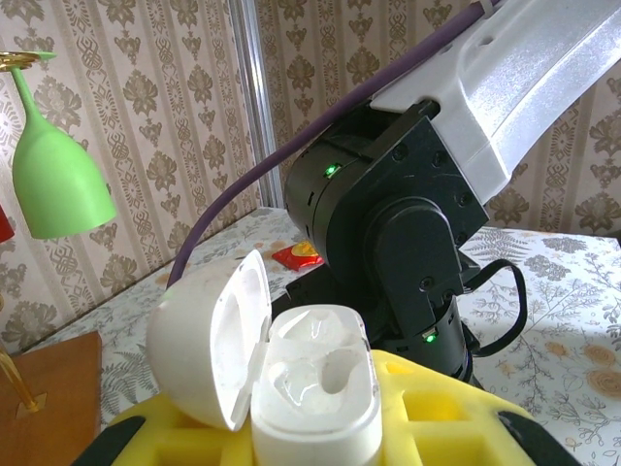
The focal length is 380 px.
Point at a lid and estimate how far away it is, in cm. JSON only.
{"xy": [210, 322], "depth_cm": 5.6}
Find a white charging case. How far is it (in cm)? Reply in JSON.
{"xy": [301, 371], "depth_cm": 6.7}
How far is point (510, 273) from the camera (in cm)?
54.5
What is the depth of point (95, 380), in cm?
41.4
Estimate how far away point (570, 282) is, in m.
0.51
